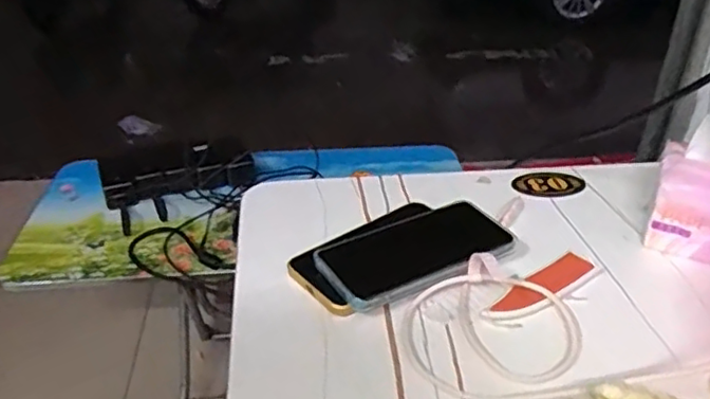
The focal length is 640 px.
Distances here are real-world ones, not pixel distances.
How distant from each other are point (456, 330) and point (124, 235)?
0.75 meters

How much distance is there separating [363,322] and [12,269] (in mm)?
724

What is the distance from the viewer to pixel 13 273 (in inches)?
38.56

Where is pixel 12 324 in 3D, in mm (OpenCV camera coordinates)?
(-850, 309, 1586)

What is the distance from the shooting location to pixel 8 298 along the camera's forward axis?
1.59 metres

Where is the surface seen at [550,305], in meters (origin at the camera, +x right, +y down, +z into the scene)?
(0.156, 0.084, 0.519)

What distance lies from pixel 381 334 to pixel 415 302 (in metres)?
0.04

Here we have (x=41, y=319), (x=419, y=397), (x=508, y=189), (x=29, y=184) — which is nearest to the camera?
(x=419, y=397)

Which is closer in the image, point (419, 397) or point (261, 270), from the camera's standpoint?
point (419, 397)

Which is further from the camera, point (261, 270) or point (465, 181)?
point (465, 181)

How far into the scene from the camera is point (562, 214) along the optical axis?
63.6 centimetres

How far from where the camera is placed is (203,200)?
112.1 cm

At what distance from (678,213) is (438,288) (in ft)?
0.73

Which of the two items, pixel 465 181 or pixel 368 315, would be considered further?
pixel 465 181

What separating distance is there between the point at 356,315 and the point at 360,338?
0.85 inches

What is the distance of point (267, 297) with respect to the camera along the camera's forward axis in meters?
0.51

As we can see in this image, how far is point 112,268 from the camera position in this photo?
1.01m

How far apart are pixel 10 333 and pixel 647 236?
1.52 metres

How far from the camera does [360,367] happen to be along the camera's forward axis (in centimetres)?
46.4

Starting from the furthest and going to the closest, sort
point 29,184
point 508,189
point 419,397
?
1. point 29,184
2. point 508,189
3. point 419,397

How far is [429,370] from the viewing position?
46.3cm

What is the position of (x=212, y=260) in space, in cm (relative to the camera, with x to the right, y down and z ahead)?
(-22.1, 9.5, 100.0)

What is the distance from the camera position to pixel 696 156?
0.58m
